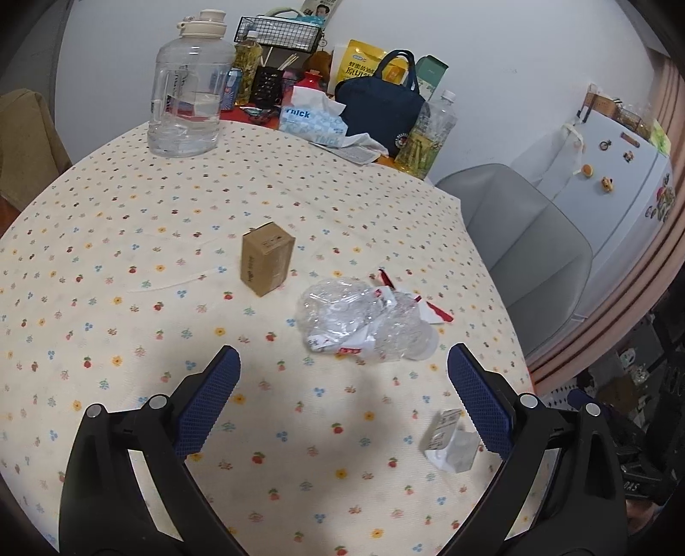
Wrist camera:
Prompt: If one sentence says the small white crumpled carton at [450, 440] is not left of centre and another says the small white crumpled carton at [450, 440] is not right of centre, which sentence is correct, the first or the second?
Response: the first

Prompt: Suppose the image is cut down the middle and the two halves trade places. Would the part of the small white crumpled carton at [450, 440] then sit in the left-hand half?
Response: yes

